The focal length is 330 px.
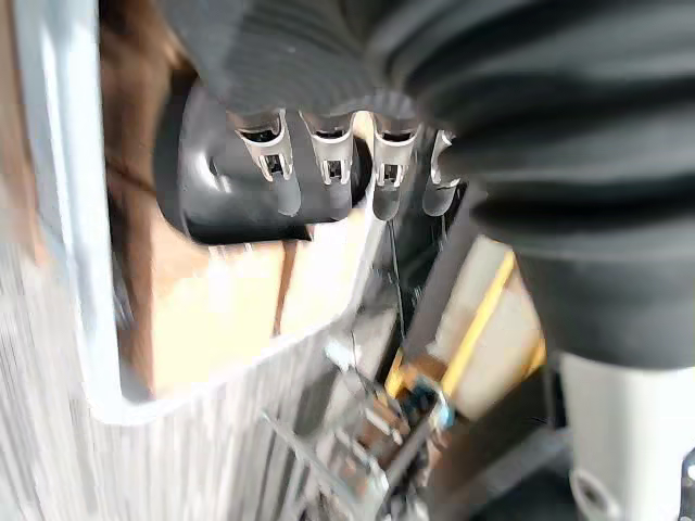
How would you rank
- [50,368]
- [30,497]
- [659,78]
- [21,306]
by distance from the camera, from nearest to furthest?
[659,78], [21,306], [50,368], [30,497]

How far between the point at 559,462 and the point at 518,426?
0.02 metres

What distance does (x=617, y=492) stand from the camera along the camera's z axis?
0.06 meters

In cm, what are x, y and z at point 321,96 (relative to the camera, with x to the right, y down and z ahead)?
(-0.9, -4.3, 8.0)

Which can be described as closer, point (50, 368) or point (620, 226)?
point (620, 226)

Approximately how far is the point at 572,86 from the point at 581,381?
51mm

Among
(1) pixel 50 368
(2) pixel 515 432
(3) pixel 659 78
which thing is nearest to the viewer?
(3) pixel 659 78

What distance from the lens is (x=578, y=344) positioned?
61 mm

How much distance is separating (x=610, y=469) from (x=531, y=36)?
0.243 ft

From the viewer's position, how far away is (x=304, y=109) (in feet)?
0.29

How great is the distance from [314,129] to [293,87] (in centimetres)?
4.2

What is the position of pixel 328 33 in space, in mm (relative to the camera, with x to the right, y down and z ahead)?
(-6, -44, 61)

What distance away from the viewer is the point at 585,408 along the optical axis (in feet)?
0.21

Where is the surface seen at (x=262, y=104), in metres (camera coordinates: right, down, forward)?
(-0.026, -0.044, 0.087)

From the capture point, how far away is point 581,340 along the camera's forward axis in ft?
0.19

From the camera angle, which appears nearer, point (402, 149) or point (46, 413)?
point (402, 149)

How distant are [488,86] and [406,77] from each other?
16 mm

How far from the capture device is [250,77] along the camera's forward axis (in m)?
0.08

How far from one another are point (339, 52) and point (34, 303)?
96.4 centimetres

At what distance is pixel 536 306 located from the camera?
0.217 ft

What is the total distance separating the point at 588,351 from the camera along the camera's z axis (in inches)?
2.31

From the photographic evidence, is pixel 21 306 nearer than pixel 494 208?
No

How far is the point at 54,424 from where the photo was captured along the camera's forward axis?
0.88 m
